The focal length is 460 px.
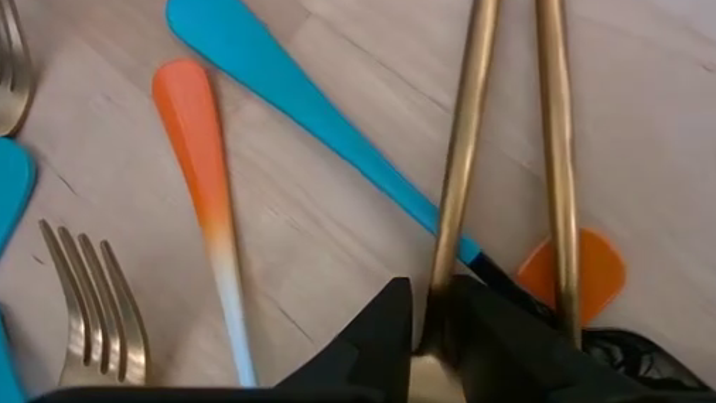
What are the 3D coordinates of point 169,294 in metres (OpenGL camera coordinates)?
(-0.051, -0.026, -0.128)

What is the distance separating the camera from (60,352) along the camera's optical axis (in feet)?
0.445

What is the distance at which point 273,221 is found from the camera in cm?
12.2

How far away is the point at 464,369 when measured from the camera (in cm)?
9.2

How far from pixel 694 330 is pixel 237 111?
0.123 meters

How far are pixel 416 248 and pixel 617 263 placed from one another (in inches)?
1.79

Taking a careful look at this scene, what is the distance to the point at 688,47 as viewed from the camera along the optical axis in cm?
9.9

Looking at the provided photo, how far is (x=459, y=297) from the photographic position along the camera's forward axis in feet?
0.314

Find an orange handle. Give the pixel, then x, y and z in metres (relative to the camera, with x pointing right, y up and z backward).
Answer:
(193, 140), at (-0.045, 0.016, -0.128)

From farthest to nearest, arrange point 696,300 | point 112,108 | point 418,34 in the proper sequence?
point 112,108, point 418,34, point 696,300

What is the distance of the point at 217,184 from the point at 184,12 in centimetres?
5.0

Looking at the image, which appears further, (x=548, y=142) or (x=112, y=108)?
(x=112, y=108)

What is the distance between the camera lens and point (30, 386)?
0.137m

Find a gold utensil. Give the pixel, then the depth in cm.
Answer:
(467, 140), 10.7 cm

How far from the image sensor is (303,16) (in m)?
0.124

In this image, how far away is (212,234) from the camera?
0.408 ft

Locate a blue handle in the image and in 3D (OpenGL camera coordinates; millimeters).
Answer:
[285,77], at (-19, 33, -123)

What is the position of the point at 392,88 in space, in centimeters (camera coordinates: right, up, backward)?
(0.9, 2.8, -11.6)

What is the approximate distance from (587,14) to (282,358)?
11.3 cm
